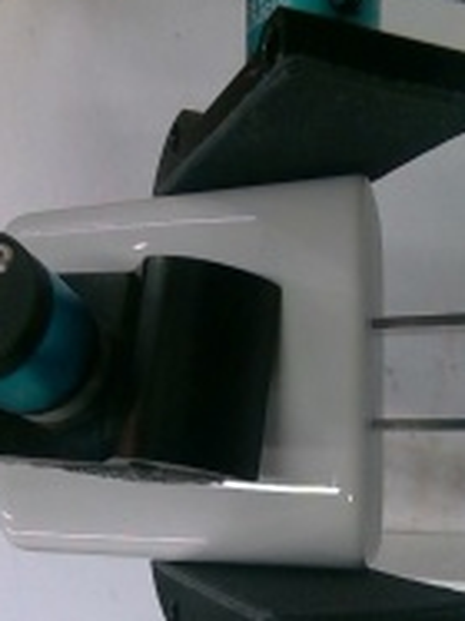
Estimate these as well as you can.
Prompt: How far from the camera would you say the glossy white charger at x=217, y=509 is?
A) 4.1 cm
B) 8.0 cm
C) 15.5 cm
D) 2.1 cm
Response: B) 8.0 cm

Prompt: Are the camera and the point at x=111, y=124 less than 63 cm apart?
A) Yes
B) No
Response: A) Yes

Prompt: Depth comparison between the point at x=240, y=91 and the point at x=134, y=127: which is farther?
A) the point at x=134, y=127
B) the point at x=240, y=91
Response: A) the point at x=134, y=127

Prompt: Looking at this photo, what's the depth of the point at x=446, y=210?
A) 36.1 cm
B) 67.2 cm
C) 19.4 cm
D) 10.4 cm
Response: C) 19.4 cm

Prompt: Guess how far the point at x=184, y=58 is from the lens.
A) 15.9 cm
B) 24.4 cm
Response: B) 24.4 cm

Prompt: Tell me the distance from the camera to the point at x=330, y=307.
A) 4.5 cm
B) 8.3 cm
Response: B) 8.3 cm

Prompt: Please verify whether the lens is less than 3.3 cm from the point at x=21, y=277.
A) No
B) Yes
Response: A) No

